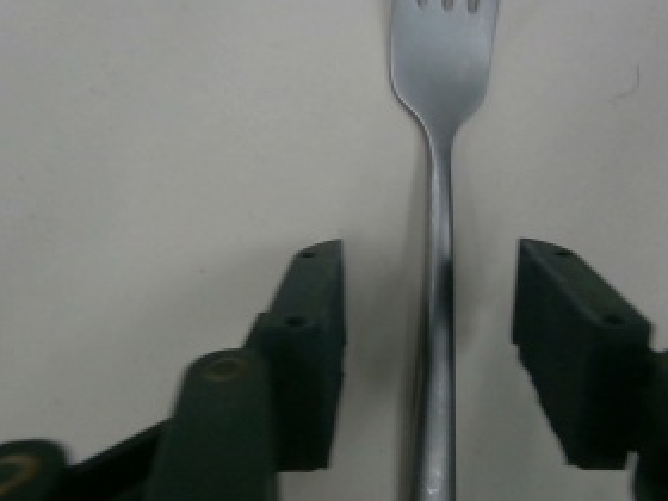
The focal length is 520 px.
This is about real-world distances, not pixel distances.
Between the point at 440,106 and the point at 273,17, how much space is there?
41 millimetres

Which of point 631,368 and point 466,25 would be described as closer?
point 631,368

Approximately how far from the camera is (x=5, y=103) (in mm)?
109

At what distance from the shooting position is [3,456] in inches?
2.25

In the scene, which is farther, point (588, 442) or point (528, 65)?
point (528, 65)

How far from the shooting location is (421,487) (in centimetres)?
10.6

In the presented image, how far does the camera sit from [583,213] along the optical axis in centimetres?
12.0

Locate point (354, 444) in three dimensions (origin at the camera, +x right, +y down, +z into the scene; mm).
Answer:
(5, 44, 116)

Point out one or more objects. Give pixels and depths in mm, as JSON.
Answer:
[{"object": "metal fork", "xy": [437, 256], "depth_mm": 116}]

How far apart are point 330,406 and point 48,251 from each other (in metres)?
0.07

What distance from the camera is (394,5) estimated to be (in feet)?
0.38

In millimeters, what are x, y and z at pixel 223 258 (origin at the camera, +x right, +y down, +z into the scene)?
(-23, 2, 113)

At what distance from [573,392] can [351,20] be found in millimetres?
90

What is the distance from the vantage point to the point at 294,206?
114mm

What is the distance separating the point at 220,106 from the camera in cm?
11.3

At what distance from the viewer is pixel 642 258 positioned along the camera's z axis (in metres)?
0.12

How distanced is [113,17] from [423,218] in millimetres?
78
